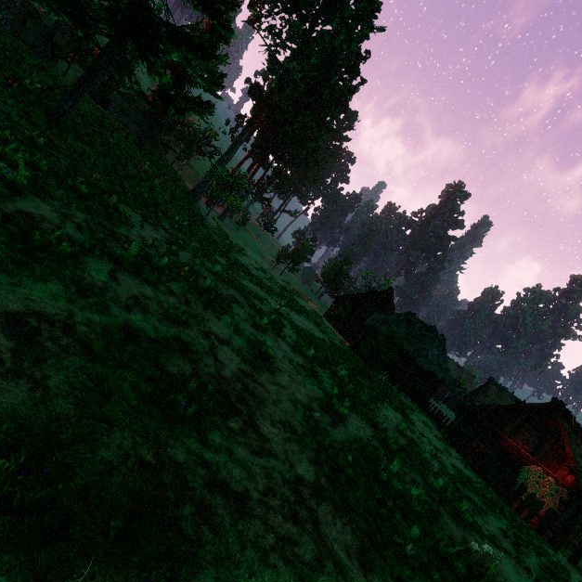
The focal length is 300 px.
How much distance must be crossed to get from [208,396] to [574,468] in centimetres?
2551

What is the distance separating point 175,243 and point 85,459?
1261 cm

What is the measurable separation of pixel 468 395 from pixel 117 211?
56.6 m

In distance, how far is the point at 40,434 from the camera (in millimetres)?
2624

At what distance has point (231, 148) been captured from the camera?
2993 cm

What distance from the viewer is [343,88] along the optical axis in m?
41.6

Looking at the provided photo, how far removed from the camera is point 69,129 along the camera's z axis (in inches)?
560

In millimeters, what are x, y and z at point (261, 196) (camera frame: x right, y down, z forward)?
(-6297, -20081, 62868)

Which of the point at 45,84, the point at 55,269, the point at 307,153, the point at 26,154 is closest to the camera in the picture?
the point at 55,269

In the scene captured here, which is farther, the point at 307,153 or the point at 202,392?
the point at 307,153

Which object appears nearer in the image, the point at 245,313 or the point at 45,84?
the point at 245,313

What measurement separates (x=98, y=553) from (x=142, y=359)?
3.10m

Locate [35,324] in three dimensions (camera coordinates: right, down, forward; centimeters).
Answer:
(-341, 44, 398)

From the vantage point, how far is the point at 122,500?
2.70 metres

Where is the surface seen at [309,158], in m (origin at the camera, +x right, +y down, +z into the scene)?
(2.74, -19.59, 43.70)

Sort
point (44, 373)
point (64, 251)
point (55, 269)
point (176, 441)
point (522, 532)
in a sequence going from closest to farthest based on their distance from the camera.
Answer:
point (44, 373) → point (176, 441) → point (55, 269) → point (64, 251) → point (522, 532)

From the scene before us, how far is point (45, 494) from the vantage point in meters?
2.11

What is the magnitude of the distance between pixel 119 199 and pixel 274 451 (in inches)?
498

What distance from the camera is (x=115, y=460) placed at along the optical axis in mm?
3001

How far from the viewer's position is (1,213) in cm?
594

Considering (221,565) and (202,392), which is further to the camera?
(202,392)

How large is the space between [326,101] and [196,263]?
39078mm

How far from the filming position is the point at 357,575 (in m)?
4.18
